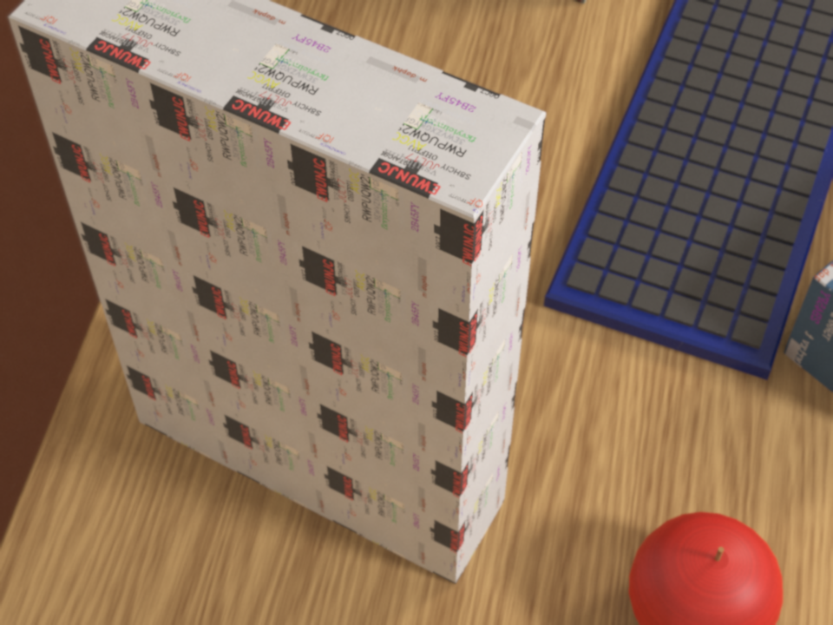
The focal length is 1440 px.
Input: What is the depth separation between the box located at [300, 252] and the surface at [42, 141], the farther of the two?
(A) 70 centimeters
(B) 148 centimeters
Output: B
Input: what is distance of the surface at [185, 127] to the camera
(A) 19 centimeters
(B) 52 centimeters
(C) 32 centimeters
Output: B
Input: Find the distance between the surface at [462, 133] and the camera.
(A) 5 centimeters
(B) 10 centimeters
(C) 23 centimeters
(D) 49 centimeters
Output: D
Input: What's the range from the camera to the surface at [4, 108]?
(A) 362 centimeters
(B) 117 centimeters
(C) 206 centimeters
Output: C
